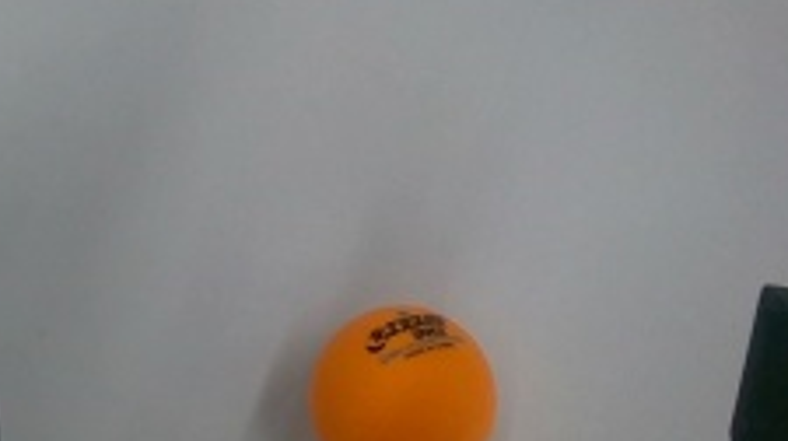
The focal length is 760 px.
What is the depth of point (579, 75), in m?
0.214
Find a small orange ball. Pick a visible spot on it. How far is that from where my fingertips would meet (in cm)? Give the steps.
Where the fingertips would meet: at (359, 309), depth ~ 11.4 cm
Small orange ball: at (404, 383), depth ~ 15.4 cm
Ahead = object depth - fingertip depth = 15.4 - 11.4 = 4.0 cm
Right of the fingertips ~ 1.3 cm
Down from the fingertips ~ 1.8 cm
Distance = sqrt(ahead**2 + right**2 + down**2) = sqrt(4.0**2 + 1.3**2 + 1.8**2) = 4.6 cm
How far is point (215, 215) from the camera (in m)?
0.209
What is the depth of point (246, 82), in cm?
21.9
